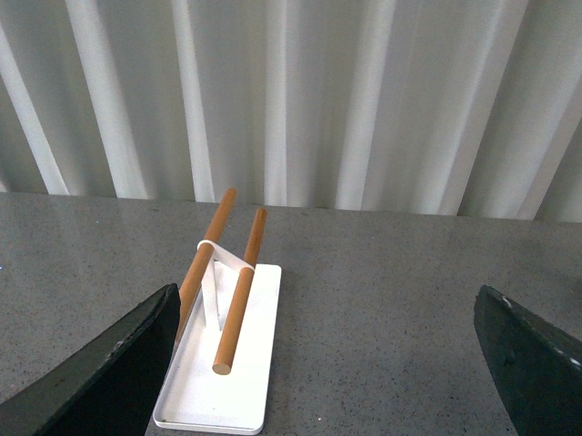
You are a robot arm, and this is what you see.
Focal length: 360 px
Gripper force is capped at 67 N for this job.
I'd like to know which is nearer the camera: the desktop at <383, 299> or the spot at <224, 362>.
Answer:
Of the desktop at <383, 299> and the spot at <224, 362>, the lower depth value goes to the spot at <224, 362>.
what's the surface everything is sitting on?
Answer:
a dark grey speckled surface
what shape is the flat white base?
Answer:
It's a rectangle with rounded corners.
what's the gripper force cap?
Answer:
The gripper force cap is 67 N.
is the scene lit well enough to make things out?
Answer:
Yes, the lighting is even and things are easy to see.
